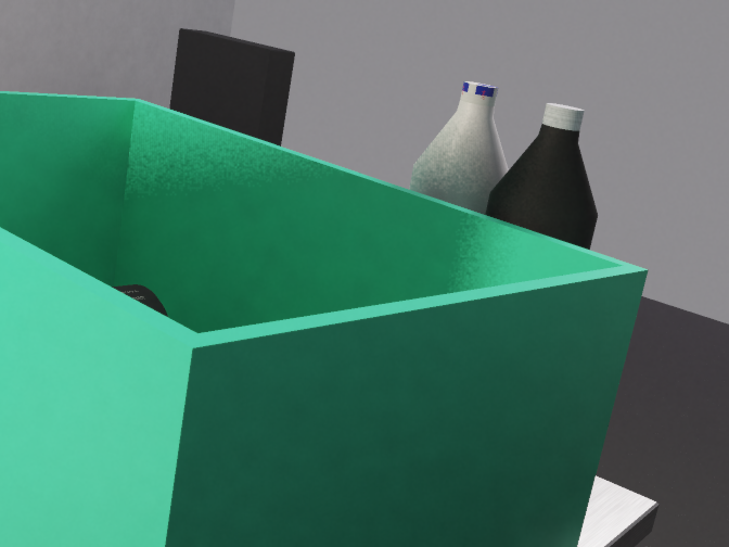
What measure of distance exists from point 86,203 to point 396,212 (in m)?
0.381

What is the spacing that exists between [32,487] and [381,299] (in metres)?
0.405

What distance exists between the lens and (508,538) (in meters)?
0.678

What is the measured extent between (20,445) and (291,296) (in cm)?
43.9

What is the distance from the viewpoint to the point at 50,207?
40.60 inches

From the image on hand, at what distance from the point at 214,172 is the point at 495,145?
0.928ft

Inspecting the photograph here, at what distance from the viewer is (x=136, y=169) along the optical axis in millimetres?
1075

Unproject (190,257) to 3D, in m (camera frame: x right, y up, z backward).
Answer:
(-0.173, 0.016, -1.027)

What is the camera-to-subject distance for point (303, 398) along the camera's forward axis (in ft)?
1.564

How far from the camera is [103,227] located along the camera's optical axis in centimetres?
108.5

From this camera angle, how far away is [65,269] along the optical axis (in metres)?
0.485

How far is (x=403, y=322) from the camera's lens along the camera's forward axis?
516 millimetres

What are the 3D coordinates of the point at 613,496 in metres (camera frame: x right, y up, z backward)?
(0.211, -0.189, -0.867)

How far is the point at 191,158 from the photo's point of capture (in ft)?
3.324

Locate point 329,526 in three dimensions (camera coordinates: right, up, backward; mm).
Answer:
(-18, -129, -523)

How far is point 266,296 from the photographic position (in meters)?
0.957

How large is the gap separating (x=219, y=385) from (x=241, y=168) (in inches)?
21.82

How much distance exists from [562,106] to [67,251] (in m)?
0.541
